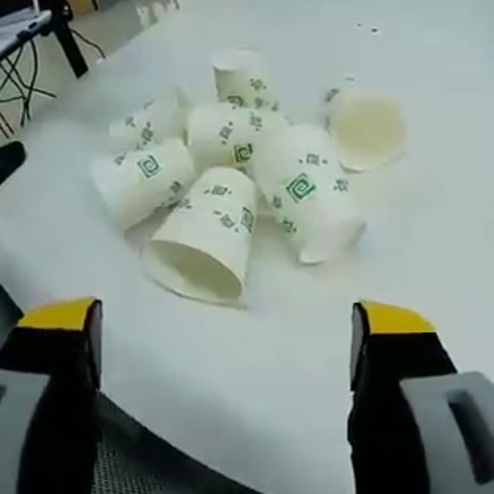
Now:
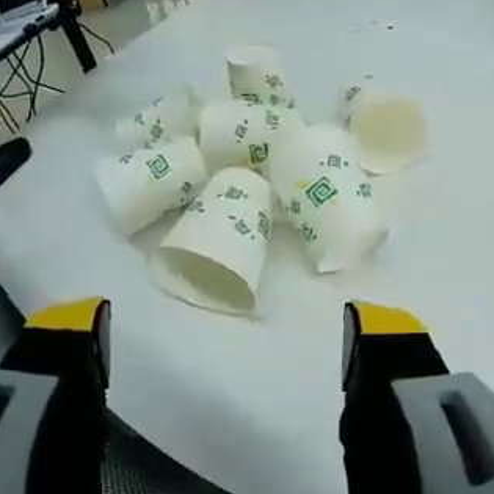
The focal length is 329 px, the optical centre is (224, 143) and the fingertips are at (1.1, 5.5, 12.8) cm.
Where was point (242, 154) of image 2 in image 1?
[228, 154]
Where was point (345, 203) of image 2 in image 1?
[324, 198]
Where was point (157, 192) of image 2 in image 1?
[148, 191]
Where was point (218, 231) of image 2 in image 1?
[206, 225]
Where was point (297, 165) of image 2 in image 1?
[279, 163]
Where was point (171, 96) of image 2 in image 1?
[161, 99]
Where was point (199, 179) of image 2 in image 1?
[188, 178]
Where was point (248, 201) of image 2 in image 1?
[232, 197]
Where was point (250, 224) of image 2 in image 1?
[234, 218]
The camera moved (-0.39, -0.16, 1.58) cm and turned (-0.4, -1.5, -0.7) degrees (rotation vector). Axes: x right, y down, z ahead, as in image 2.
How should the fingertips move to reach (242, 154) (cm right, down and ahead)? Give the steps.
In image 1: (228, 154)
Lens distortion: small
Without the rotation = (228, 154) rotated by (0.4, 1.5, 0.7) degrees = (236, 152)
Shift in x = 236 - 242 = -6 px, too small to triangulate
Estimated depth ≈ 26.5 cm
Right of the camera = (x - centre x) * depth / focal length = (242 - 224) * 26.5 / 329 = 1.4 cm
Down from the camera = (y - centre y) * depth / focal length = (154 - 143) * 26.5 / 329 = 0.9 cm
Offset = (right, down, depth) - fingertips = (1.4, 0.9, 26.5) - (1.1, 5.5, 12.8) = (0.3, -4.6, 13.7) cm
Would closing now pinch that exact spot? no
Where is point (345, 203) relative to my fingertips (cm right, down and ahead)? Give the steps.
In image 1: (324, 198)
Lens distortion: too large to triangulate
Estimated depth ≈ 19.1 cm
Right of the camera ≈ 7.5 cm
Down from the camera ≈ 3.7 cm
Offset = (right, down, depth) - fingertips = (7.5, 3.7, 19.1) - (1.1, 5.5, 12.8) = (6.4, -1.8, 6.3) cm
Would closing now pinch that exact spot? no
